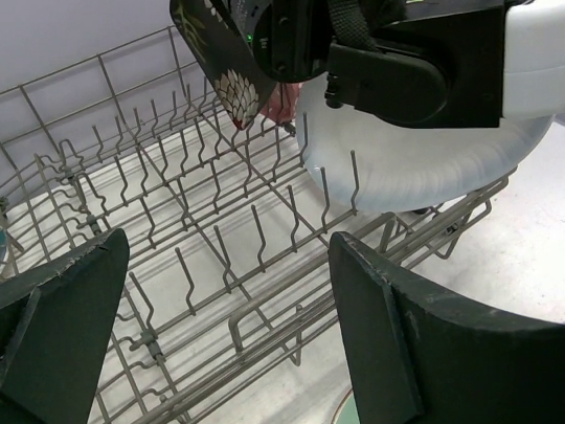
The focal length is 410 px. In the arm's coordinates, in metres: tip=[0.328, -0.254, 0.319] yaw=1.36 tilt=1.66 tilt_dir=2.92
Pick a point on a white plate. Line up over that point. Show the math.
White plate: pixel (410, 169)
Spot straight below the gripper: below the image
Error right in the image ≈ 0.158 m
Error up in the image ≈ 0.213 m
Image right, in the arm's axes = (cos(yaw), sin(yaw)) = (cos(1.36), sin(1.36)) = (0.209, 0.978)
Image up, in the arm's axes = (-sin(yaw), cos(yaw)) = (-0.978, 0.209)
Move = error right × image right + error up × image up = 0.158 × (0.209, 0.978) + 0.213 × (-0.978, 0.209) = (-0.175, 0.199) m
Goal = tip + move = (0.328, -0.254) + (-0.175, 0.199) = (0.153, -0.055) m
Distance to move = √((-0.175)² + 0.199²) = 0.265 m
Lined up already (within 0.02 m)? 0.265 ≥ 0.02, so no
